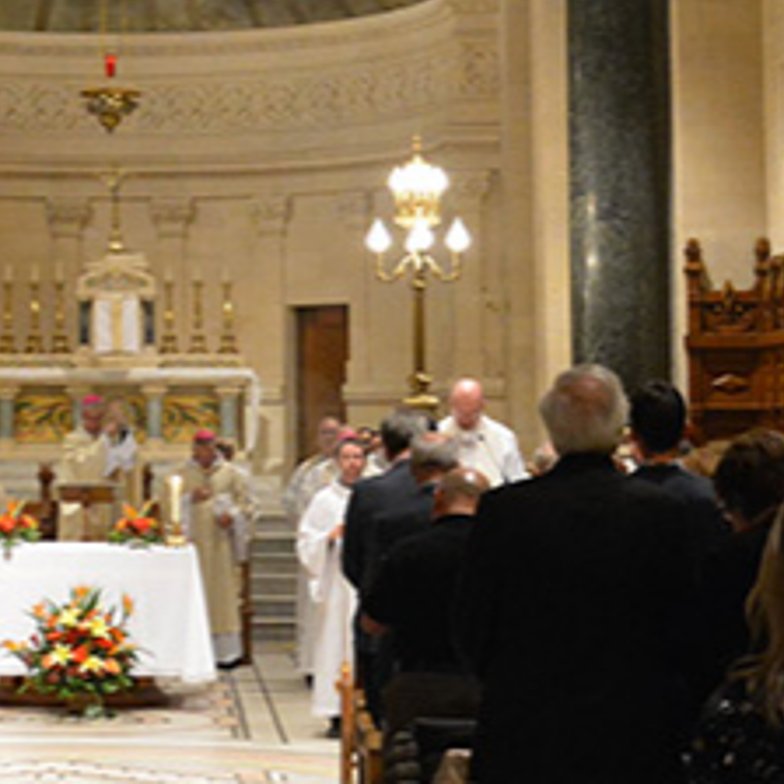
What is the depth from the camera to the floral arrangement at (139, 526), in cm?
1200.8
